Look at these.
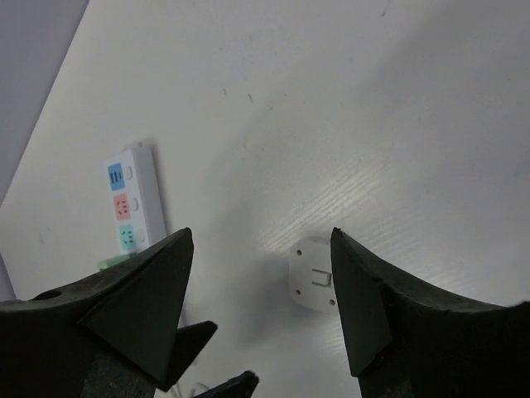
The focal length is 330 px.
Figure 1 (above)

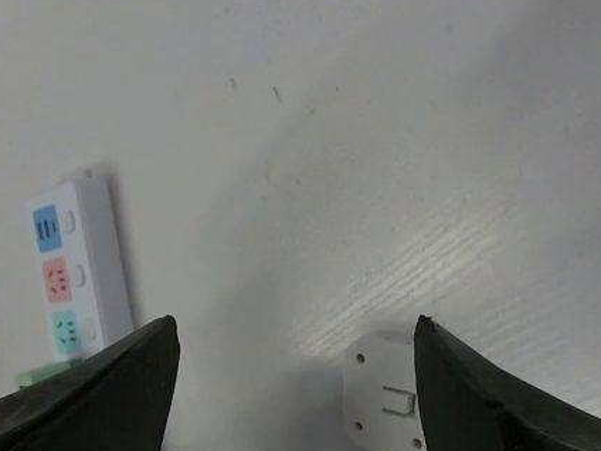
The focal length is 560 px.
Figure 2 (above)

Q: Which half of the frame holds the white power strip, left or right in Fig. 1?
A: left
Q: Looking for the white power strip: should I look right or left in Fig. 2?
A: left
